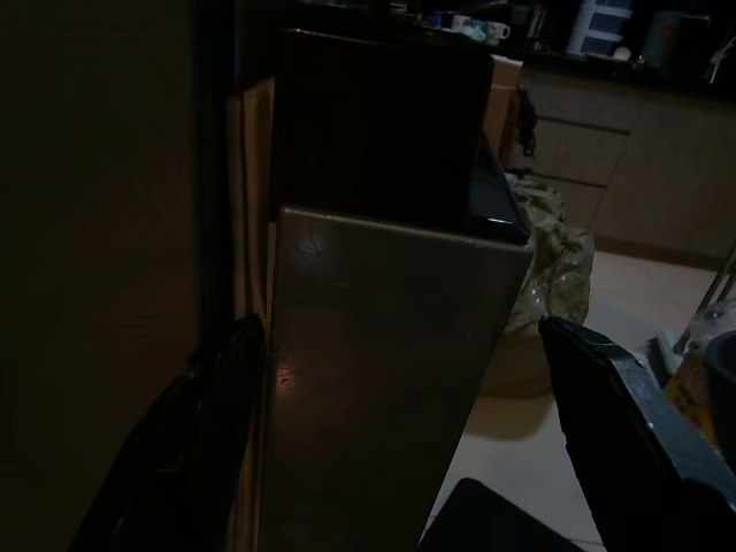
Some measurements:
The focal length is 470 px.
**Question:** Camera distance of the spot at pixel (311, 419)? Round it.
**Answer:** Roughly 11cm.

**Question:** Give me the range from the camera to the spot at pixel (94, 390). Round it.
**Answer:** About 12cm from the camera.

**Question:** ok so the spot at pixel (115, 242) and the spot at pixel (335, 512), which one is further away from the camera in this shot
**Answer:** Farther: the spot at pixel (335, 512)

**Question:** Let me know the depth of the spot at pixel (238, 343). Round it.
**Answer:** Roughly 9cm from the viewpoint.

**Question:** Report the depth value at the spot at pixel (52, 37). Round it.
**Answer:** I'd say 8cm.

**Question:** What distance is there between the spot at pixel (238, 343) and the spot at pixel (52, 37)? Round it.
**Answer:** Somewhere around 6cm.

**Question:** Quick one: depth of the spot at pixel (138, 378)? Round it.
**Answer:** Close to 11cm.

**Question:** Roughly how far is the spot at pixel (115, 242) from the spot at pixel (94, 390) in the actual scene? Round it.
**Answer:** 4cm or so.

